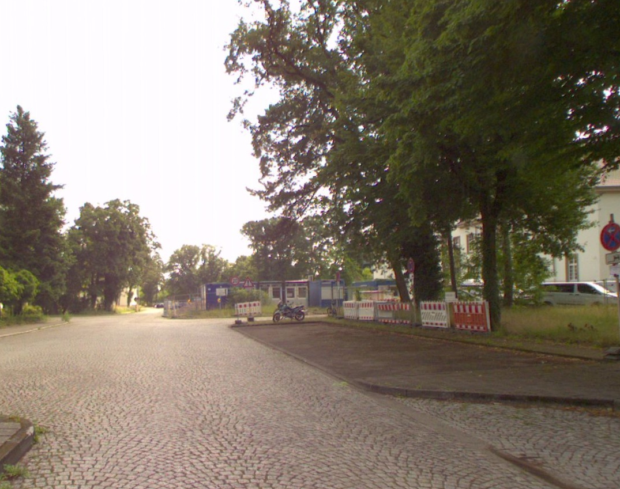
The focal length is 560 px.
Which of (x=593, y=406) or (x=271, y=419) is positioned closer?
(x=271, y=419)

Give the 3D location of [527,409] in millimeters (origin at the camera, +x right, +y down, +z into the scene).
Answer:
(2894, 2301, 8472)

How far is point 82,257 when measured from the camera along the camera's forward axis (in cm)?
7460

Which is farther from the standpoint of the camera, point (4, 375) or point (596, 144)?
point (596, 144)

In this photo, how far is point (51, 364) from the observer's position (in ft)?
41.0

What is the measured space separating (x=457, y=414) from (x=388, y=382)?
7.06 ft

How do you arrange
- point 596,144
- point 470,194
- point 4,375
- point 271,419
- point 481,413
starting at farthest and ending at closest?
point 470,194, point 596,144, point 4,375, point 481,413, point 271,419

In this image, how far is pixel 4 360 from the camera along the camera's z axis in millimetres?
13363

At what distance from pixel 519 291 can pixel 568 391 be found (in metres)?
33.2

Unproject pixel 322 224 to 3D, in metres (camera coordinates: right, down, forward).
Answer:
(0.36, -1.02, 32.22)

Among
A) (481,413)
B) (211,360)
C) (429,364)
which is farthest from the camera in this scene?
(211,360)

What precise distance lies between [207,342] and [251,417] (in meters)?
14.1

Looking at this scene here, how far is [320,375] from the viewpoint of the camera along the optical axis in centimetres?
1198

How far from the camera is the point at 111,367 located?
12.0 metres

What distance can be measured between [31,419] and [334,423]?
3799 mm

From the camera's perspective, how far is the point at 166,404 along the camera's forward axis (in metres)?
7.96

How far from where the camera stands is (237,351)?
1747cm

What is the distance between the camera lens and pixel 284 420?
7194 mm

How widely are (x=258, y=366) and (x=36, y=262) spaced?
113 ft

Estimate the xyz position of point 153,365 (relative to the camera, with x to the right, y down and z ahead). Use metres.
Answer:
(-3.81, 2.86, 12.82)

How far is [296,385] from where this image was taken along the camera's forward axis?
10534mm

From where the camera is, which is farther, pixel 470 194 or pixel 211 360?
pixel 470 194

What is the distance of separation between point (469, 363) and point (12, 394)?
960 centimetres
